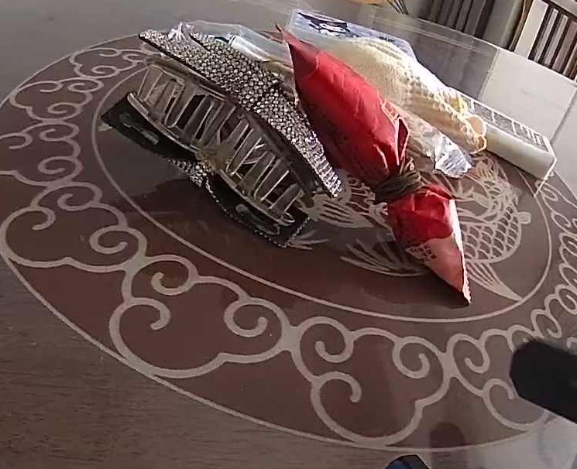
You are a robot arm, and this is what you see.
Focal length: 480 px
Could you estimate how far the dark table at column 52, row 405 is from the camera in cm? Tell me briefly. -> Maybe 10.9 cm.
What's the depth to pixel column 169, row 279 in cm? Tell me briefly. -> It's about 15.1 cm away.
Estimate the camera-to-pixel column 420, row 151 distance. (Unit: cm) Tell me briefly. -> Around 18.1 cm.
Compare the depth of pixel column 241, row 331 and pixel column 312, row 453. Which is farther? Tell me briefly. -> It would be pixel column 241, row 331.
